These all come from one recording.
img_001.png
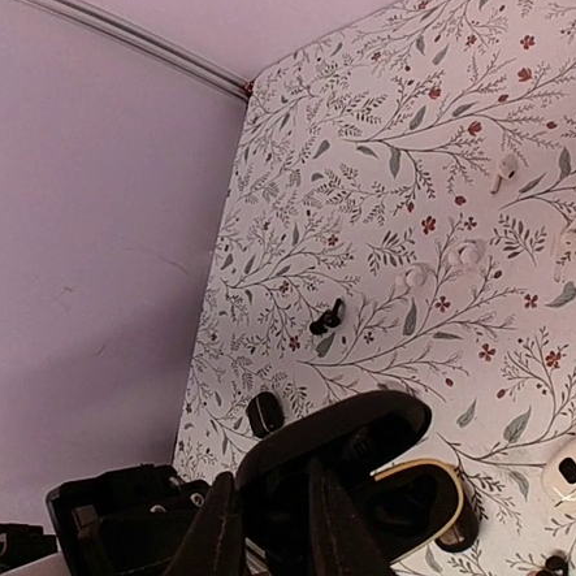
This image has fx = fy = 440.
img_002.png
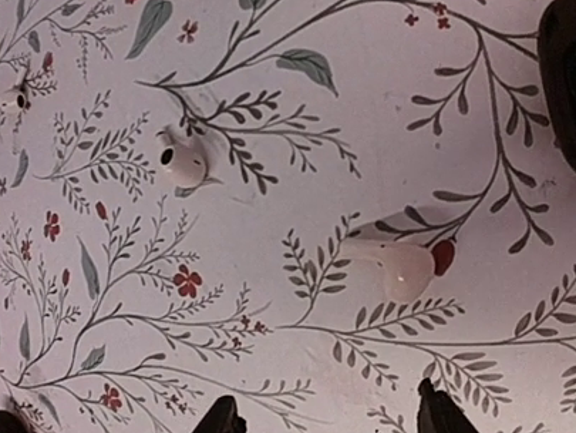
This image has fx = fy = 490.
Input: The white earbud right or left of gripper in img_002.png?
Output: left
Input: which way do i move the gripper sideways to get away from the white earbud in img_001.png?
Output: left
